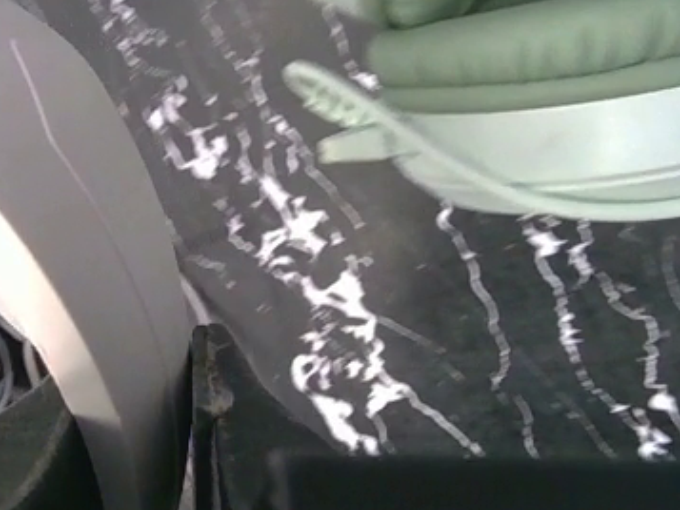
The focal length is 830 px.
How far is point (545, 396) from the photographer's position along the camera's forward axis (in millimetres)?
333

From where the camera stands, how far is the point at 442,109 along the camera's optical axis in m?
0.19

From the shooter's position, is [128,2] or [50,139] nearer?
[50,139]

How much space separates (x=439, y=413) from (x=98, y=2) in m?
0.23

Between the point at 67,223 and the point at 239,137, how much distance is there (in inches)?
10.19

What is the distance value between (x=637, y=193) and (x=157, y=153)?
0.24 metres

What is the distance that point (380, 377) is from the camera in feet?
1.21

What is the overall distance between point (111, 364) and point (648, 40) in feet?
0.41

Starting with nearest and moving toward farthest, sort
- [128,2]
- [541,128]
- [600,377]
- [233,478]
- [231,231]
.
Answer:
[233,478] → [541,128] → [600,377] → [128,2] → [231,231]

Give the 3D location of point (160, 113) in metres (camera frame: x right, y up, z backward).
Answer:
(-0.080, 0.063, -0.358)

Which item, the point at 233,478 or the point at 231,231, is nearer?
the point at 233,478

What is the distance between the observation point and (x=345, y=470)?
0.03 m

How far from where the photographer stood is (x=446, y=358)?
346 mm

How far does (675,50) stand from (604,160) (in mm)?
24

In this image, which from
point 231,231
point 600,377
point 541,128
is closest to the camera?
point 541,128

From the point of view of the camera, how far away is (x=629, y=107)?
173mm

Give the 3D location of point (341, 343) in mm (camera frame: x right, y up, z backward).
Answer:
(-1, -39, -370)

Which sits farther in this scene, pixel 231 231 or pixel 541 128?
pixel 231 231

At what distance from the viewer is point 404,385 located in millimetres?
363

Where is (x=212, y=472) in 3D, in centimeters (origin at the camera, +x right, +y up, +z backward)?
(-1.3, -2.2, -8.3)

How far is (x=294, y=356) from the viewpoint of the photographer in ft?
1.27

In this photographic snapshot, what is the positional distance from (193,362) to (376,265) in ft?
0.74

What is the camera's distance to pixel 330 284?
0.36 m
